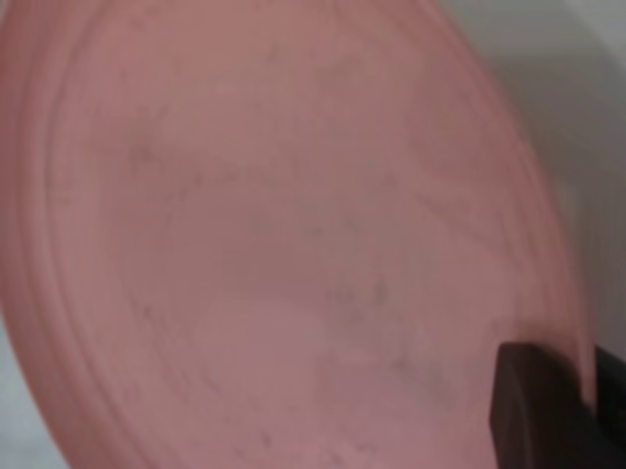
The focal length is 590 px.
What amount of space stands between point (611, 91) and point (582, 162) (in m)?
0.016

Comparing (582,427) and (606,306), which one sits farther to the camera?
(606,306)

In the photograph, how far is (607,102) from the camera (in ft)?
0.432

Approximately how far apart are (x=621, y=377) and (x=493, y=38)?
3.35 inches

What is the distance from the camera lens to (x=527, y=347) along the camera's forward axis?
121 millimetres

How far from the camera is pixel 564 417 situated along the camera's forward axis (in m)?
0.095

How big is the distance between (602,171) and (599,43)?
0.092 ft

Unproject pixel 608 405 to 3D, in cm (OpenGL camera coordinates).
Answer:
(5.5, -3.0, -11.0)

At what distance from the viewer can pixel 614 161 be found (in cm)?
13.1

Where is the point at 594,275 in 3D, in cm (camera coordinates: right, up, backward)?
(6.4, -0.8, -13.4)

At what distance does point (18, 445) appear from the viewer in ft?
1.293

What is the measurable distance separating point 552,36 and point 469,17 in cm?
2.2

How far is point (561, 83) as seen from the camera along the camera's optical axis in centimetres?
13.8

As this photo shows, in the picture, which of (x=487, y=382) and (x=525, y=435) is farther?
(x=487, y=382)

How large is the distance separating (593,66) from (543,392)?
0.075 m

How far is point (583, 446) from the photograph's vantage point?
88 millimetres

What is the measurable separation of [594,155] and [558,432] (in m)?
0.070

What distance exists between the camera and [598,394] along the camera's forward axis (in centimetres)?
11.2

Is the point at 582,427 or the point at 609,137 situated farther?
the point at 609,137

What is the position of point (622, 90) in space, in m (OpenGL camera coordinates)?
(0.068, 0.032, -0.129)

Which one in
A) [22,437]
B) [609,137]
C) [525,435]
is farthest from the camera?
[22,437]

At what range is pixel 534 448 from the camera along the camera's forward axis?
87 mm

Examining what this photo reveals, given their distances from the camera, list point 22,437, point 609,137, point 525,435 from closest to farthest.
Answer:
point 525,435
point 609,137
point 22,437
